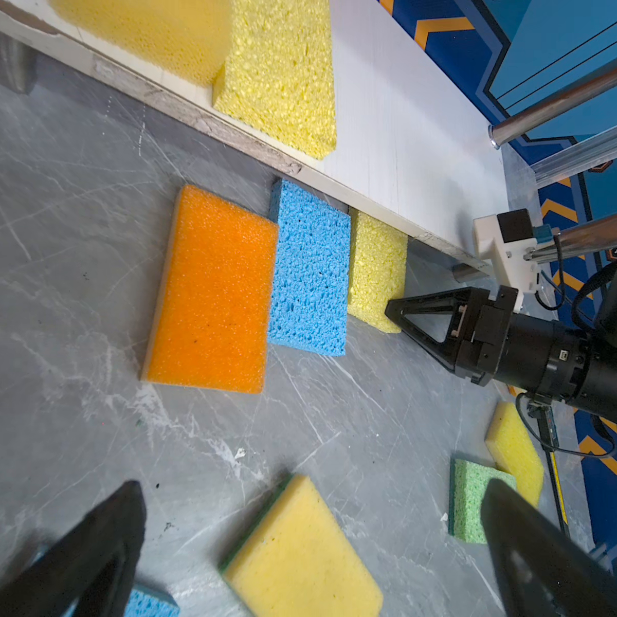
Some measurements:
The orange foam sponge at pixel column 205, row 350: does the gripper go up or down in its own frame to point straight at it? Down.
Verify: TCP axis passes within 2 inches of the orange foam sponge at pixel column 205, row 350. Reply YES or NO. NO.
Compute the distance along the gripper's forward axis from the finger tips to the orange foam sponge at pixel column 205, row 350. ~111 millimeters.
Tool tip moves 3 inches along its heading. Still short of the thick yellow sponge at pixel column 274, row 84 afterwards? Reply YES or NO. YES.
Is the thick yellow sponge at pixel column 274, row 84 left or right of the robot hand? Left.
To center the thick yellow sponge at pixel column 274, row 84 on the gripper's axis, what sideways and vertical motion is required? Left by 20 millimeters, up by 103 millimeters.
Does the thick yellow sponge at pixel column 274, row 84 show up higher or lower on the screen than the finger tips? Higher.
